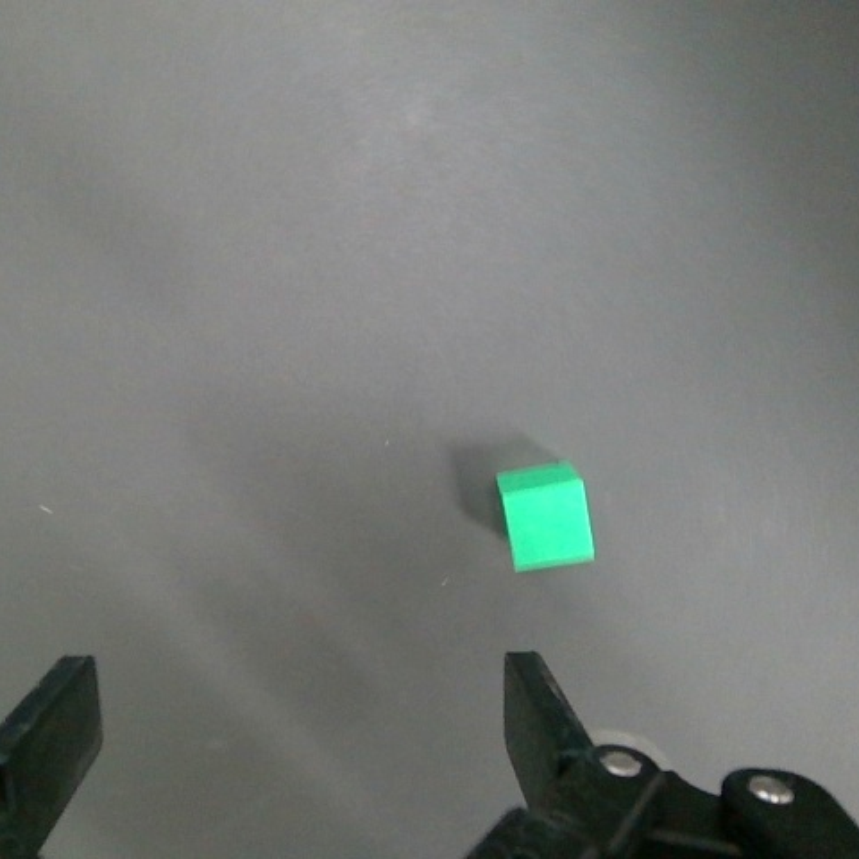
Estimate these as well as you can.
| the green cube at column 546, row 518 depth along approach from the gripper tips | 14.0 cm |
